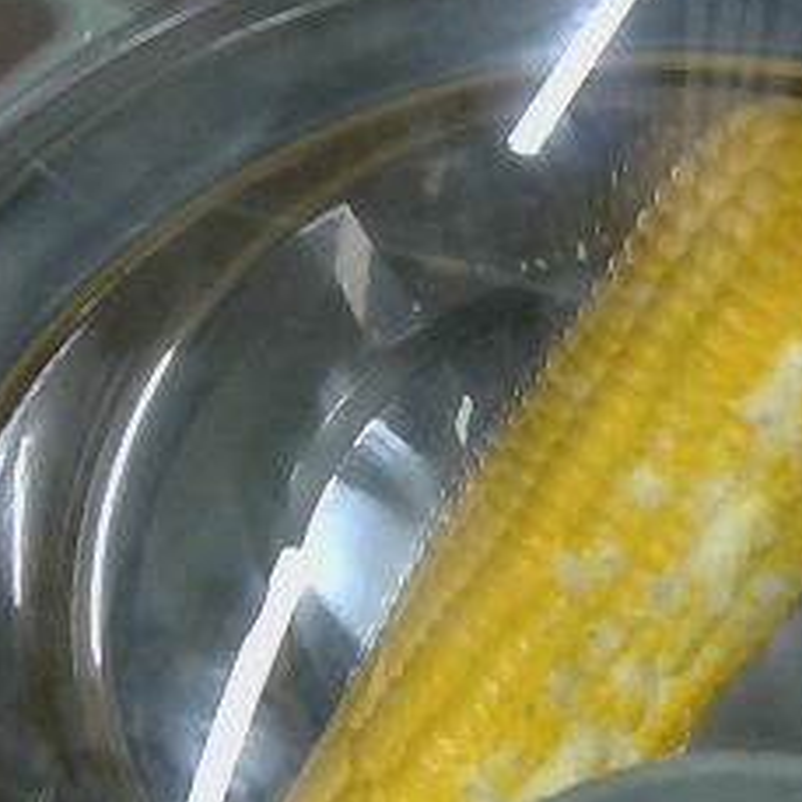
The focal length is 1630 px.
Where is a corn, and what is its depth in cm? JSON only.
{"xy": [786, 313], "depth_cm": 21.8}
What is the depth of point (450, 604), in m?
0.237
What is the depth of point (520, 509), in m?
0.230
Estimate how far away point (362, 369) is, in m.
0.270
